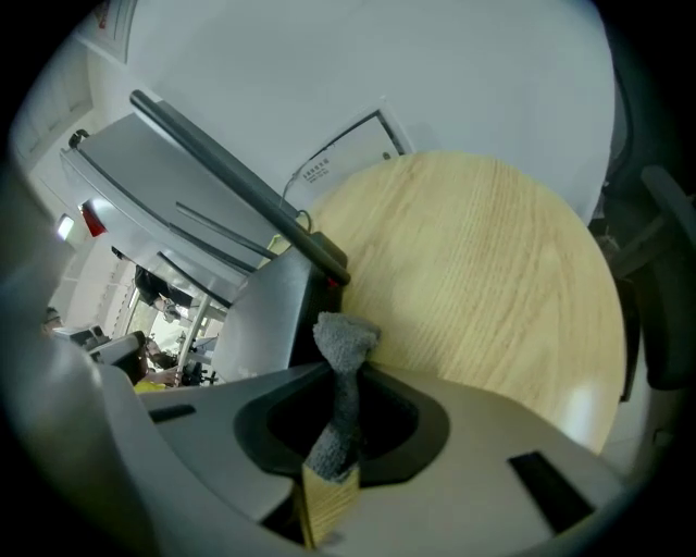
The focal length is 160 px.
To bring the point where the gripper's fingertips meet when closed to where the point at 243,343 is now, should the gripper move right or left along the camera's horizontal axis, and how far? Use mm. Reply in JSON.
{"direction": "left", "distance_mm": 110}

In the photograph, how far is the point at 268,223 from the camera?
9.6 centimetres

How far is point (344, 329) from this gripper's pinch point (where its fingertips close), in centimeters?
1.7

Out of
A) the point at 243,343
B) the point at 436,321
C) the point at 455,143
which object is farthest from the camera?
the point at 455,143

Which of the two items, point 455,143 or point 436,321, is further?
point 455,143

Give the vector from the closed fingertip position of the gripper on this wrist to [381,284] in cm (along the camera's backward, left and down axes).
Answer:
(-3.6, -3.7, -4.5)

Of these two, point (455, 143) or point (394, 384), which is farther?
point (455, 143)

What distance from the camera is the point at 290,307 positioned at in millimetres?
128

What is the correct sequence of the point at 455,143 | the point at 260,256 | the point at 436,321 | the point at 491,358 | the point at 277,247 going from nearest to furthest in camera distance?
the point at 491,358 < the point at 436,321 < the point at 455,143 < the point at 277,247 < the point at 260,256

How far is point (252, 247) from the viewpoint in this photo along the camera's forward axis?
0.772ft

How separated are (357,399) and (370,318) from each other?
0.062m

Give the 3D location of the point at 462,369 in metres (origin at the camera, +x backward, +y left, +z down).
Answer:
(-0.073, -0.064, 0.053)

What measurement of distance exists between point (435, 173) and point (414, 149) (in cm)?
16.4

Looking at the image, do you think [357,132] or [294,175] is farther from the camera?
[294,175]

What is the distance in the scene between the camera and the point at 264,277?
0.693 feet

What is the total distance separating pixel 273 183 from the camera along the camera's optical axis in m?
0.469

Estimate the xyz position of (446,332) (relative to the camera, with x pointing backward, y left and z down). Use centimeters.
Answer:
(-8.9, -6.1, 3.5)

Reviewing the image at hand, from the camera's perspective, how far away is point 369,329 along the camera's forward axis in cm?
11.6

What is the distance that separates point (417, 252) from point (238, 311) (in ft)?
0.838

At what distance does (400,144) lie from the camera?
0.268 metres

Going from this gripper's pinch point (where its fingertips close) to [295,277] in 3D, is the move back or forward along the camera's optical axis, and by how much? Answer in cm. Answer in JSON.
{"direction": "forward", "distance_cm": 4.4}

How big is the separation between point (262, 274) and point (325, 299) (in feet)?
0.462

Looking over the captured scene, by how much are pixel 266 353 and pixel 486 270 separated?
172 millimetres

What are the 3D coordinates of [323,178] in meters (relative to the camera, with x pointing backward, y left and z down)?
(-0.401, 0.064, -0.258)

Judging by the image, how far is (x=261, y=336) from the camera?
136 mm

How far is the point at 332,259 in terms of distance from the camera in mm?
128

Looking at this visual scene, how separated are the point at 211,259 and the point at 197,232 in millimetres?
95
